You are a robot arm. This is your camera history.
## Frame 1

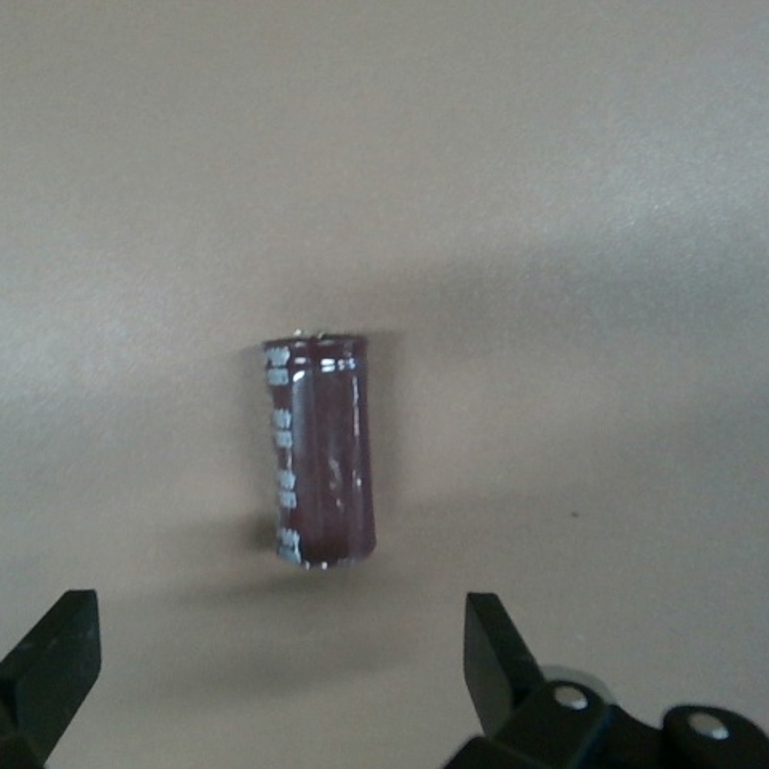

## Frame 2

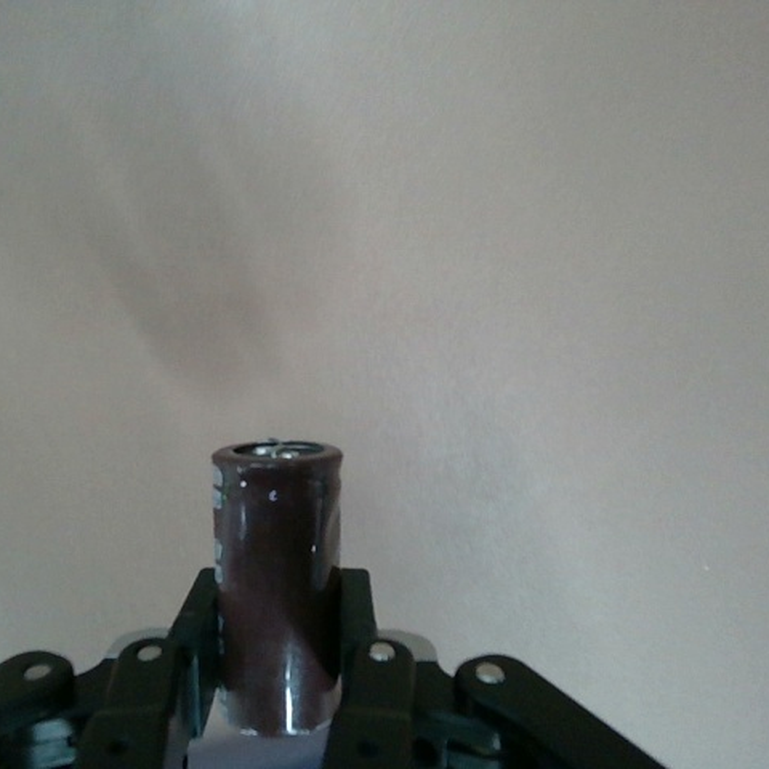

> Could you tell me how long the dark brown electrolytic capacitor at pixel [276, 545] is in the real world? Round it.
6 cm
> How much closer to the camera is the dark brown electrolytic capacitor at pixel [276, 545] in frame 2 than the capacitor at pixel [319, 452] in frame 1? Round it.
4 cm
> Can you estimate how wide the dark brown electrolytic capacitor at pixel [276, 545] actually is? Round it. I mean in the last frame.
3 cm
